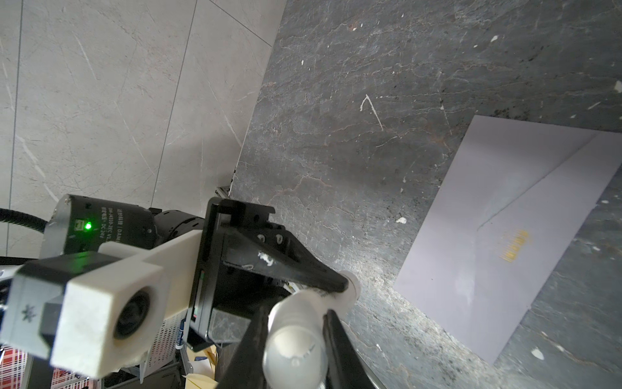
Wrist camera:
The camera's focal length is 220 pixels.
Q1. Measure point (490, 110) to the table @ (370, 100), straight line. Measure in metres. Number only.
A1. 0.155

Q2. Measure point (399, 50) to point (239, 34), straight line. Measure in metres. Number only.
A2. 0.461

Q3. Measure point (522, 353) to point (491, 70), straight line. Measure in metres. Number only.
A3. 0.270

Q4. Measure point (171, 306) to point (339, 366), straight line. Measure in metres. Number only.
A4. 0.117

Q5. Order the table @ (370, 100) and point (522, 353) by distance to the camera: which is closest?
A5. point (522, 353)

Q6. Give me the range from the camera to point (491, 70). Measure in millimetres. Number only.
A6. 242

